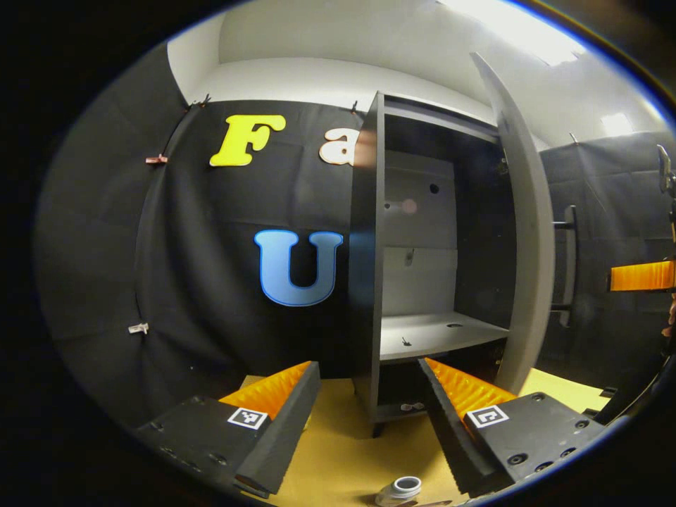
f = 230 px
- From the camera's point of view, which is nearer: the point at (x=459, y=308) or the point at (x=367, y=257)?
= point at (x=367, y=257)
- From the camera's point of view, which is nearer: the point at (x=189, y=243) or the point at (x=438, y=124)?
= point at (x=438, y=124)
- From the camera's point of view, which is nearer: the point at (x=244, y=303) or the point at (x=385, y=137)?
= point at (x=385, y=137)
